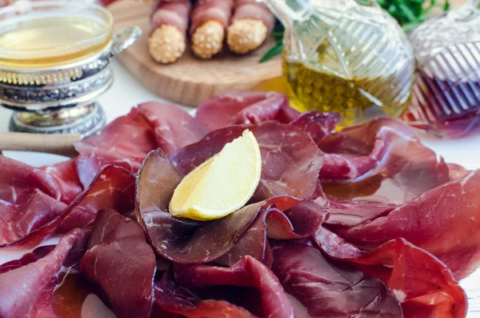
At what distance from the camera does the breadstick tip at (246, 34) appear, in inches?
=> 22.1
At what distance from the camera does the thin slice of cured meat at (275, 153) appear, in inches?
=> 16.5
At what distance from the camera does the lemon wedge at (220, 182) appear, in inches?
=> 15.0
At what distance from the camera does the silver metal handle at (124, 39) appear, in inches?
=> 20.4
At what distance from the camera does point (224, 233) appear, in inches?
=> 14.8
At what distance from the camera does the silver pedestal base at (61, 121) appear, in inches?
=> 20.1
